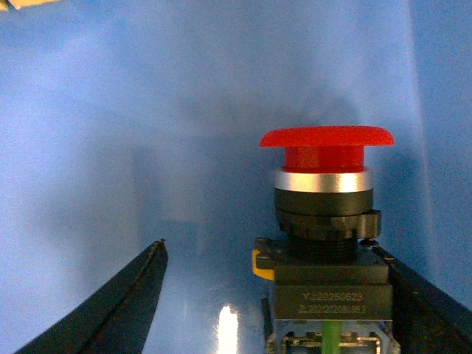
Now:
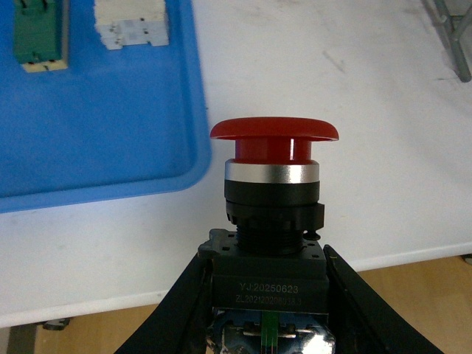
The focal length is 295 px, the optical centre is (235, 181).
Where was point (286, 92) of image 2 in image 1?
out of view
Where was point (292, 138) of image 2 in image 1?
moved
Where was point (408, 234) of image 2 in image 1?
out of view
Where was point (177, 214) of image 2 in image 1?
out of view
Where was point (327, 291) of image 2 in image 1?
on the gripper
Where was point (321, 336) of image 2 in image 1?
moved
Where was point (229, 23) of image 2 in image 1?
out of view
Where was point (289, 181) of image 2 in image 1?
moved
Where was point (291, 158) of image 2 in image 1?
moved
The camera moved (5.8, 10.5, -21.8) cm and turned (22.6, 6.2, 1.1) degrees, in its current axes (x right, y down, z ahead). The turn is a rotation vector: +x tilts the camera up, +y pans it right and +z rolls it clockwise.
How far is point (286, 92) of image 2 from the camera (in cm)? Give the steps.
Same point in image 1: out of view, so can't triangulate
Depth by eye ≈ 34.7 cm
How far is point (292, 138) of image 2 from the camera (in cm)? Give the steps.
Same point in image 1: it moved, so can't triangulate
Depth by eye ≈ 8.3 cm
